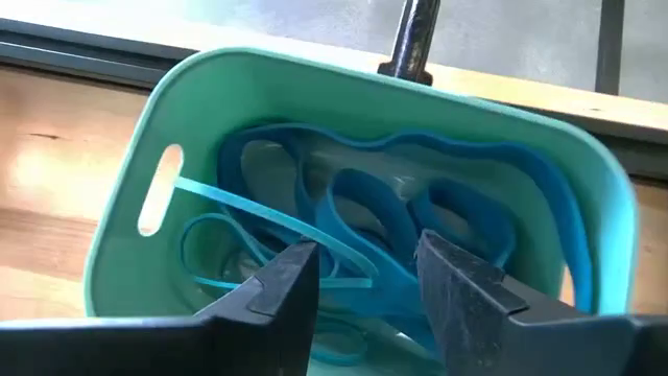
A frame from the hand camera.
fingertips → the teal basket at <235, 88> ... 7.6 centimeters
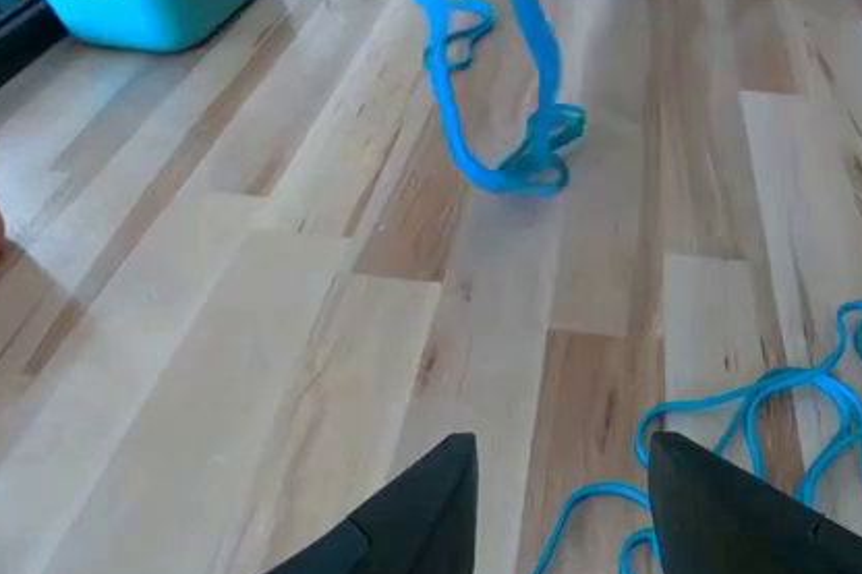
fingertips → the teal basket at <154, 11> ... 38.9 centimeters
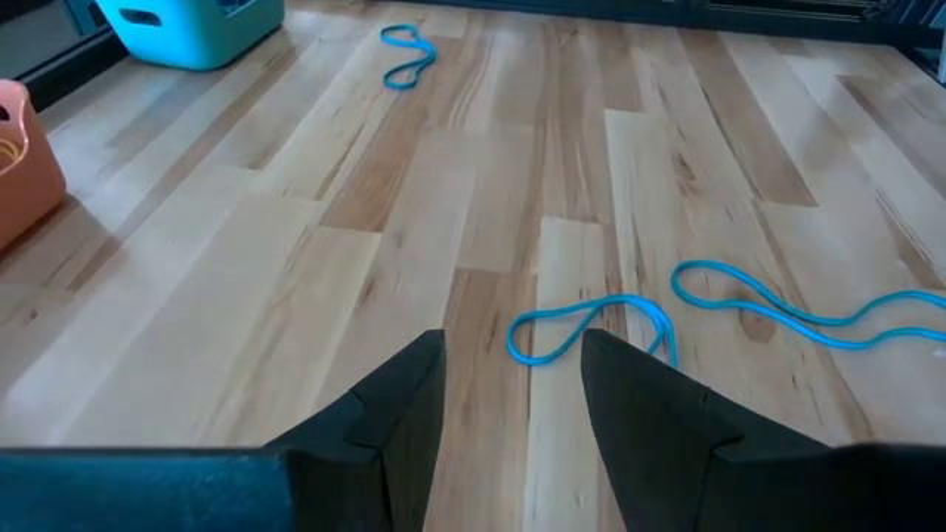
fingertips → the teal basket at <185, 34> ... 40.0 centimeters
